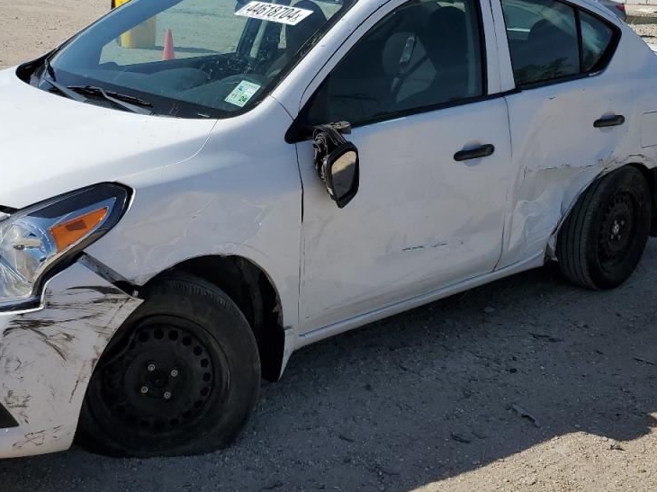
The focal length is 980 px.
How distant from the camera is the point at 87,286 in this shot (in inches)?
120

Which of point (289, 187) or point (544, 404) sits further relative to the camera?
point (544, 404)

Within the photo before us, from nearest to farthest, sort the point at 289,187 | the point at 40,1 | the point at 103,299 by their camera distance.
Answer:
1. the point at 103,299
2. the point at 289,187
3. the point at 40,1

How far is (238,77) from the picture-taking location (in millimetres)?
3892

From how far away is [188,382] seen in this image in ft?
11.4

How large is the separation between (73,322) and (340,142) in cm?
123

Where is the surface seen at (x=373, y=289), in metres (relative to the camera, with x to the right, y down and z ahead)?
(0.19, 0.18, 4.14)

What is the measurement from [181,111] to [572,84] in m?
2.25

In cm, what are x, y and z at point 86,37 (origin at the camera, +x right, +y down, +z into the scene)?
(-118, -102, 469)

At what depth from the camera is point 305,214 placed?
146 inches

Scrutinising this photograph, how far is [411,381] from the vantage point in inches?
173

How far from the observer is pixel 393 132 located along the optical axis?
405 cm

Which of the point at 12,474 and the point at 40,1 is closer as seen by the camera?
the point at 12,474

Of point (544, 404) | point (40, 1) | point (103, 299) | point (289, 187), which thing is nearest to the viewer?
point (103, 299)

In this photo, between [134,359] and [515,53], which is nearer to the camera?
[134,359]

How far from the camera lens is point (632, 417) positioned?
14.1 feet

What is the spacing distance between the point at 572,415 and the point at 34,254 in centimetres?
241

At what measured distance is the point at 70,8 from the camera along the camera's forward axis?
2663 cm

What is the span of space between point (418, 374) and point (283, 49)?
1584 millimetres

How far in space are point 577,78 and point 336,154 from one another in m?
1.97

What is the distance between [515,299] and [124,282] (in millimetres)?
2948

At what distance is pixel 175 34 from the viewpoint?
4595mm

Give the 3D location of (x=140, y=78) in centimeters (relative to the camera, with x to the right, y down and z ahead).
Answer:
(-80, -71, 412)
